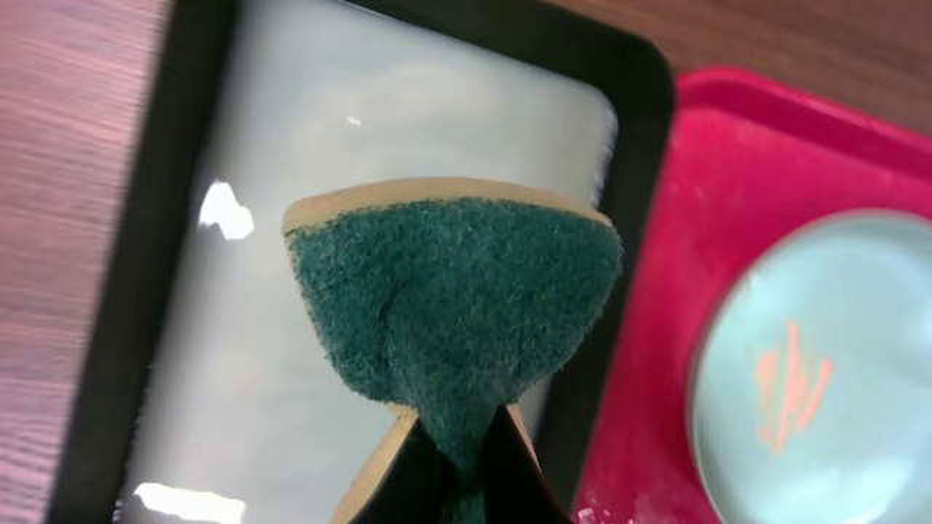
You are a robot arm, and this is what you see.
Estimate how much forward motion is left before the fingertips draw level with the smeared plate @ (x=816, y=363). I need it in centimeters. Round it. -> ~13 cm
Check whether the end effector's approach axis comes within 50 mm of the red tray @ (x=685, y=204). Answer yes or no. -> No
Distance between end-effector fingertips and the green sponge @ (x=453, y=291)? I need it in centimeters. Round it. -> ~3 cm
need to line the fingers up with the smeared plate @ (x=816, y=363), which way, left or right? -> Right
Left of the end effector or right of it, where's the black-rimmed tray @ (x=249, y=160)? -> Left
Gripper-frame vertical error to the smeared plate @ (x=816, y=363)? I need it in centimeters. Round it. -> Down 8 cm
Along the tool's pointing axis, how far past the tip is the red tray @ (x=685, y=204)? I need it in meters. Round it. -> ~0.15 m
